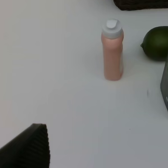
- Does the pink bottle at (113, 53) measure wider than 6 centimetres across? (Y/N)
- N
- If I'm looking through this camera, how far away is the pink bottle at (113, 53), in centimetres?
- 37.7 centimetres, roughly.
